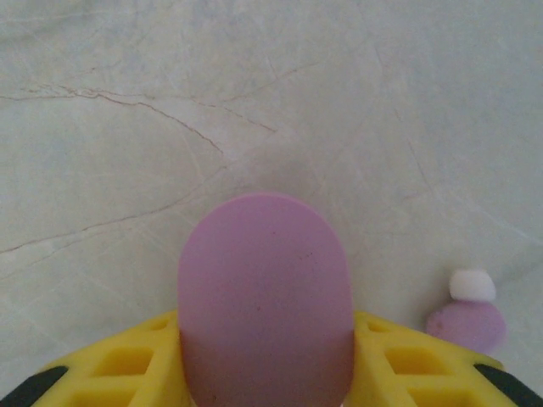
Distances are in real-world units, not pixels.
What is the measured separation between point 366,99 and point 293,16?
3.4cm

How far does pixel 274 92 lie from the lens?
102mm

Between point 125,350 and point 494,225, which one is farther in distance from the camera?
point 494,225

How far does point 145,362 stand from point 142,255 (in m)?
0.041

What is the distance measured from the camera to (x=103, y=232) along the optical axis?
0.103 meters

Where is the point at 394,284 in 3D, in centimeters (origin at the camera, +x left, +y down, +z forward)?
(-4.1, 2.5, 10.6)

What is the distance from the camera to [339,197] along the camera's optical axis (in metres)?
0.104

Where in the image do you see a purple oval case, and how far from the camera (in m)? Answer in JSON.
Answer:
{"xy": [265, 280], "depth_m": 0.073}

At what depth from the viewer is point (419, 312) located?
0.348 feet

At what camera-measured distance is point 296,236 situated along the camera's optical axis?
0.074 meters

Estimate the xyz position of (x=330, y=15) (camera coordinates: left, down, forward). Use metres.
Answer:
(-0.019, -0.058, 0.101)

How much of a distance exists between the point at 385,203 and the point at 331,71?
44 millimetres

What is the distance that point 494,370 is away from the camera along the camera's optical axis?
0.060 metres

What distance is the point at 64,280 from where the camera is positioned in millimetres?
103

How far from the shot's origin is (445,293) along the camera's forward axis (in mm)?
106

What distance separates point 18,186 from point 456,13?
0.145m

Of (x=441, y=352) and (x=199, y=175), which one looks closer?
(x=441, y=352)
